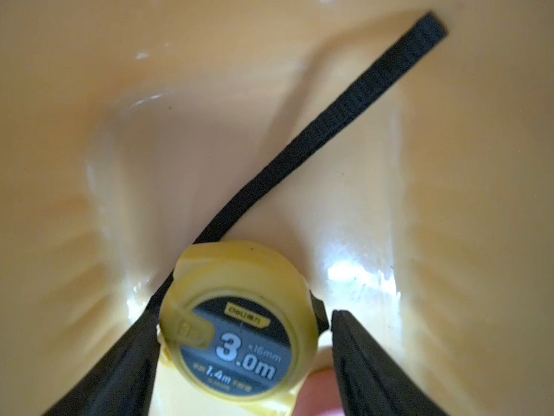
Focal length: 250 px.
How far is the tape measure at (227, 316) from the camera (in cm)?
8.9
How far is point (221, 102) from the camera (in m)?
0.104
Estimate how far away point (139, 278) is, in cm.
12.3
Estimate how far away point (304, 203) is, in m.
0.108
